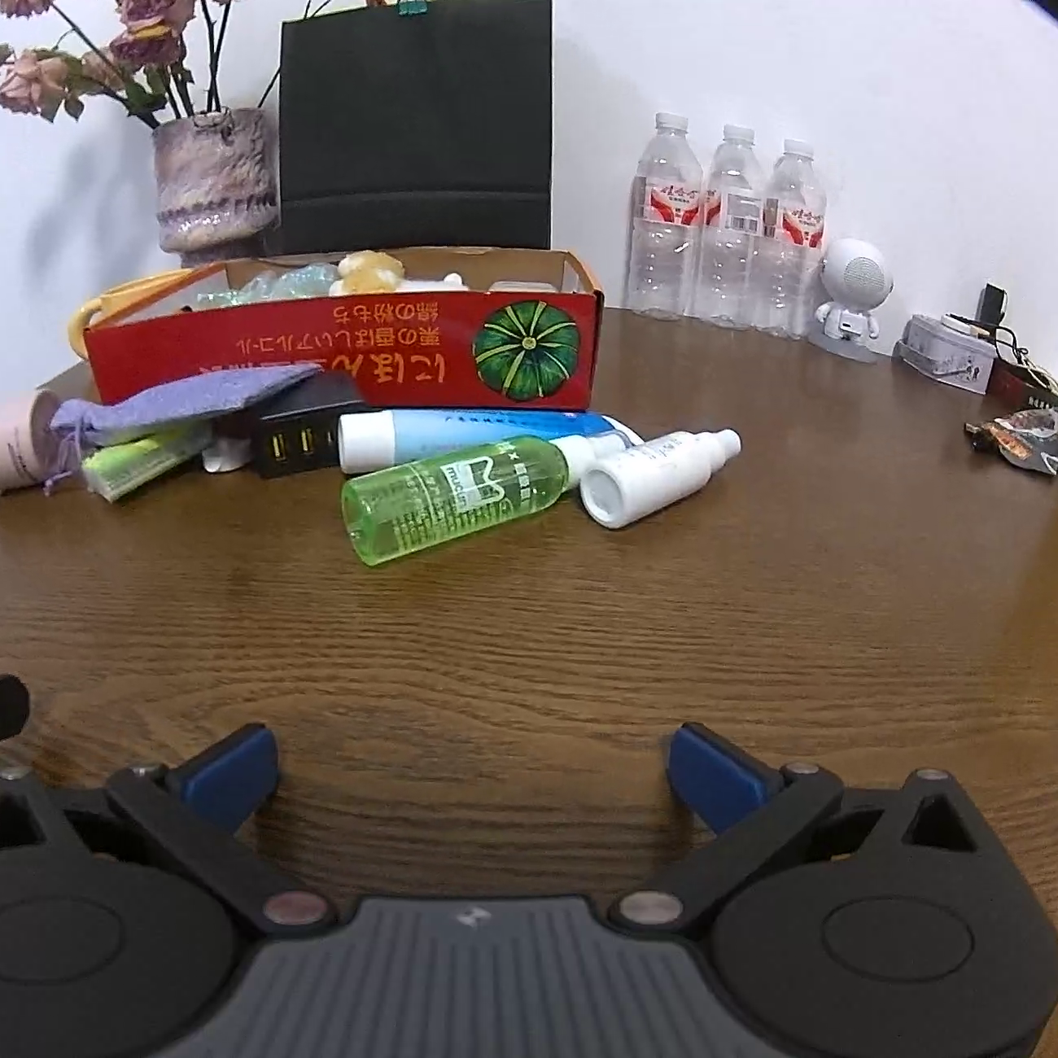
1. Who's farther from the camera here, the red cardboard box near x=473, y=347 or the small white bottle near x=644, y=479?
red cardboard box
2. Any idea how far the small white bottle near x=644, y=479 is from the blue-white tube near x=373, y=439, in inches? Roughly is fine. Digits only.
5
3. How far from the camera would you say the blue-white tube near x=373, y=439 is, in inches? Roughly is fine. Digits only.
10
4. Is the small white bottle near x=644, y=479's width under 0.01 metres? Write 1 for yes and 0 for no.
0
